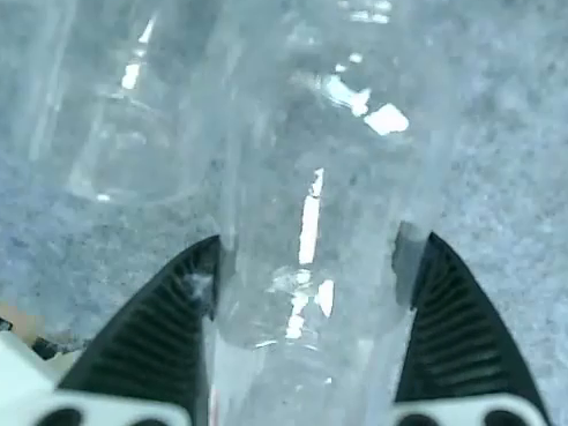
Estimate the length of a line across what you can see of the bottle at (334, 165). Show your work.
Actual span ≈ 5.5 cm
Edge pixels: (226, 162), (436, 169)
Span in pixels = √((436 - 226)² + (169 - 162)²) = 210 px
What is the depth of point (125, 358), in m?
0.084
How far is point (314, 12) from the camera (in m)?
0.118
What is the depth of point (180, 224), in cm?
15.2
